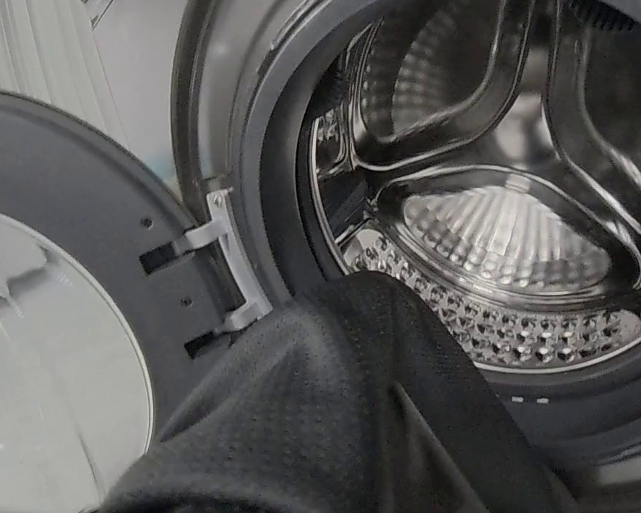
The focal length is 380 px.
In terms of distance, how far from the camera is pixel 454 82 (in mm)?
407

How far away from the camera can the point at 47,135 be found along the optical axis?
22.0cm

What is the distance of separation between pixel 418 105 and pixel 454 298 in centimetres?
27.0

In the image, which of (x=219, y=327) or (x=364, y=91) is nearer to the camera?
(x=219, y=327)

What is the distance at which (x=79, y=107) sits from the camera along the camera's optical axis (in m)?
1.235

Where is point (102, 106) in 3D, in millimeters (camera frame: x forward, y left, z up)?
(1130, 766, 487)

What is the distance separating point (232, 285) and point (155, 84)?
0.175 meters

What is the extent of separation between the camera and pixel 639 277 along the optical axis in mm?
381

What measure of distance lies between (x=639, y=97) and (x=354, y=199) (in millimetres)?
376

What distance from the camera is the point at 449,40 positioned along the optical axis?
0.393m

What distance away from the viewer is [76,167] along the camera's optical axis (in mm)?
232

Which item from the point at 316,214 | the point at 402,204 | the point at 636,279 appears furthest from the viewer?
the point at 402,204

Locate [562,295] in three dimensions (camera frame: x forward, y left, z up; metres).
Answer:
(0.445, -0.316, -0.063)

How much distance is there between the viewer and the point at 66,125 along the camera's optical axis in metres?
0.230

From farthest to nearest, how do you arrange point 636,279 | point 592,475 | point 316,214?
point 636,279, point 316,214, point 592,475

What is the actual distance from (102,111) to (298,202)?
121.4 cm

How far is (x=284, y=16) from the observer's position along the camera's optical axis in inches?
6.98

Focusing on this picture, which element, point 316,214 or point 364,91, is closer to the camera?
point 316,214

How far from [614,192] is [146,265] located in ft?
1.563

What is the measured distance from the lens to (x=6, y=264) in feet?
0.708

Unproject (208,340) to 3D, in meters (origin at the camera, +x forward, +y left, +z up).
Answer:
(0.302, 0.090, -0.069)

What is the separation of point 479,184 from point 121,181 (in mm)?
408

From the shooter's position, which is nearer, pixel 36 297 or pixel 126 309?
pixel 36 297
